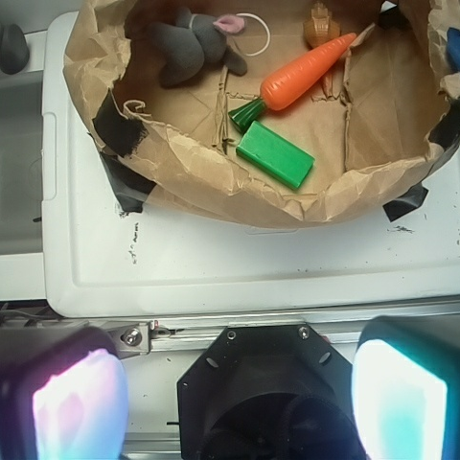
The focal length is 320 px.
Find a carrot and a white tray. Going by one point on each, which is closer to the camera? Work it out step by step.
Carrot: at (291, 80), depth ≈ 26.0 cm
White tray: at (159, 261), depth ≈ 28.7 cm
Depths: 26.0 < 28.7
Closer: carrot
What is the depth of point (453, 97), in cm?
16.1
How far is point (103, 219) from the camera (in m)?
0.292
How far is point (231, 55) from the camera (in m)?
0.276
